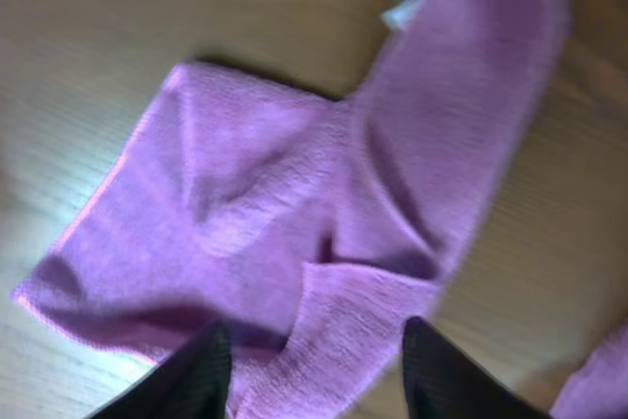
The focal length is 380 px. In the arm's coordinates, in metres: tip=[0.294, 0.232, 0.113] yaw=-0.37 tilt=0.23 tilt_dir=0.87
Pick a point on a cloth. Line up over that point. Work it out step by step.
Cloth: at (280, 217)
Spot straight below the gripper: (296, 225)
Gap right in the image ≈ -0.008 m
Gap up in the image ≈ 0.005 m
Image right, in the arm's axes = (cos(yaw), sin(yaw)) = (cos(-0.37), sin(-0.37)) = (0.932, -0.362)
Image up, in the arm's axes = (-sin(yaw), cos(yaw)) = (0.362, 0.932)
Move = gap right × image right + gap up × image up = -0.008 × (0.932, -0.362) + 0.005 × (0.362, 0.932) = (-0.006, 0.008) m
New position = tip + move = (0.294, 0.232) + (-0.006, 0.008) = (0.288, 0.240) m
Length of the move = √((-0.006)² + 0.008²) = 0.010 m
Lined up before the move (within 0.02 m)? 0.010 < 0.02, so yes
